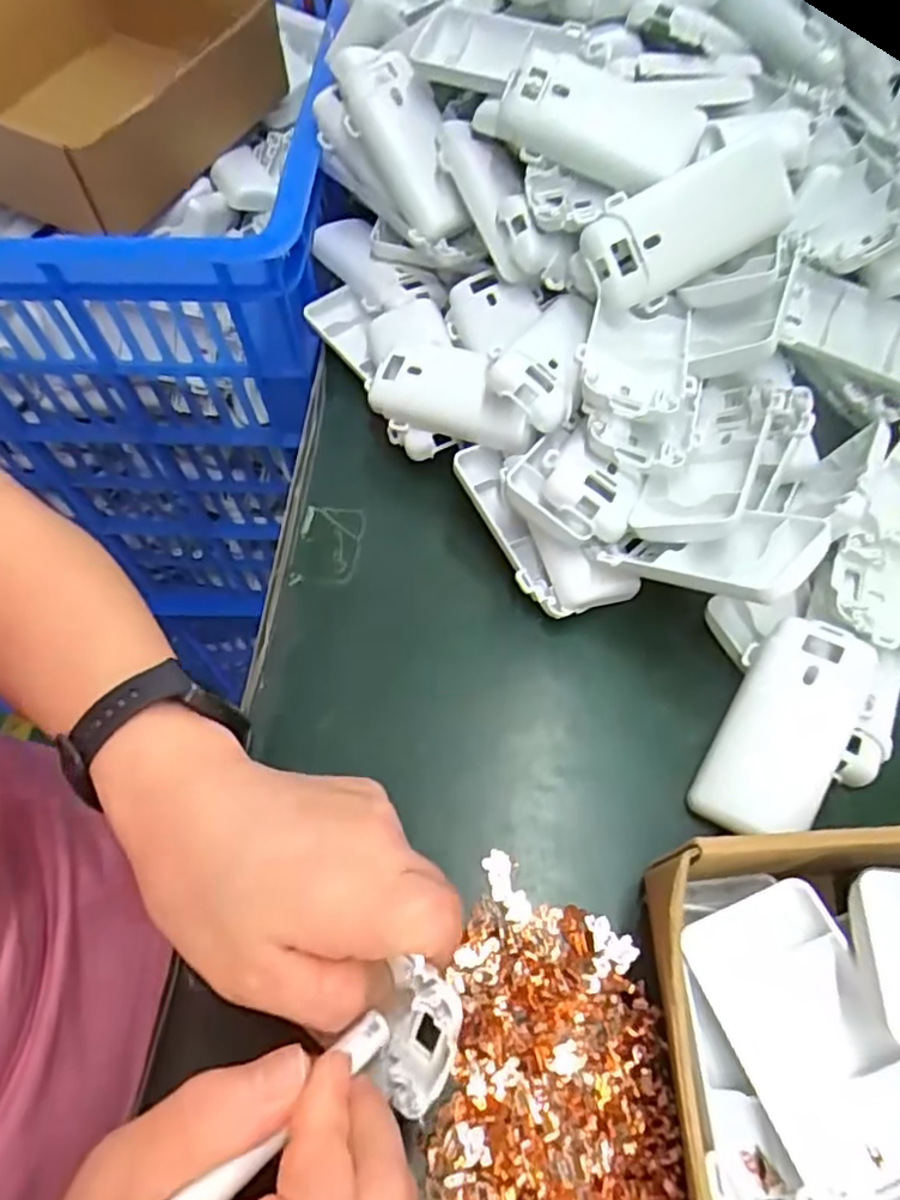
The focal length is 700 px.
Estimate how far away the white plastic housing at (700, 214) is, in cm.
31.9
